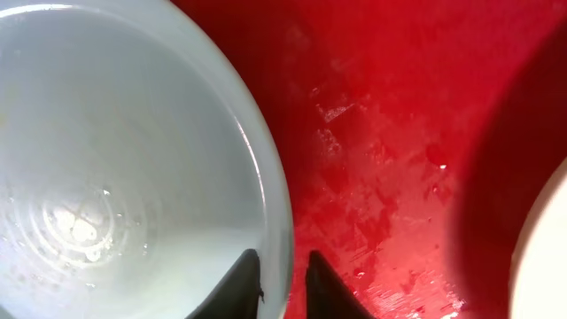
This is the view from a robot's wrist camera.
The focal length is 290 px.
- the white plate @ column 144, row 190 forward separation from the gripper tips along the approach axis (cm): 2.8
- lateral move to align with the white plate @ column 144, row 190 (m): left: 0.055
